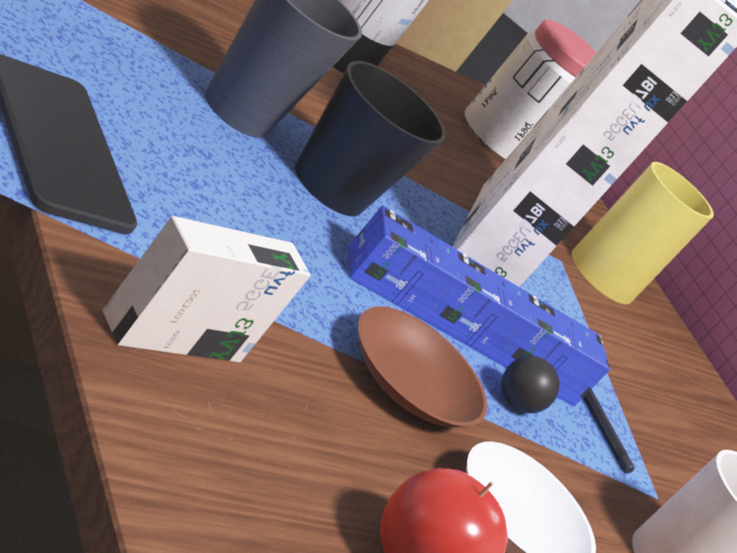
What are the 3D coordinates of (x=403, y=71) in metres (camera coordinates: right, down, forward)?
(0.033, -0.195, 1.373)

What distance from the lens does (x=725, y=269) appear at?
4.405 ft

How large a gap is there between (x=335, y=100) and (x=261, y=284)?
0.278m

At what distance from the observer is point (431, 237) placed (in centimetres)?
101.7

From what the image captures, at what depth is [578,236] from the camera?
4.379 ft

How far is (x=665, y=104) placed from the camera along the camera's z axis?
1.010 m

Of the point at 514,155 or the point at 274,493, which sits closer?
the point at 274,493

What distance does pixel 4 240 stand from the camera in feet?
5.410

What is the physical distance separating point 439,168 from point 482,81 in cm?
259.0

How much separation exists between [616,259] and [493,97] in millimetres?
203

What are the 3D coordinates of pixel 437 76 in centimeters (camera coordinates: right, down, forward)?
(6.8, -19.7, 142.3)

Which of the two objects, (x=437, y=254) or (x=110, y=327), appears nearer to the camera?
(x=110, y=327)

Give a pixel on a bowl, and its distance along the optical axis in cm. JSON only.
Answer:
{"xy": [421, 368], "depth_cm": 95.0}

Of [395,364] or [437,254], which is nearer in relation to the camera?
[395,364]

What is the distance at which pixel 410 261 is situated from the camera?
98.4 centimetres

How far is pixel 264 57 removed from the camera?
1018 mm

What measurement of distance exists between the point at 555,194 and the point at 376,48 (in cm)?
28.4

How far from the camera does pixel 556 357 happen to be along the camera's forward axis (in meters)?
1.033
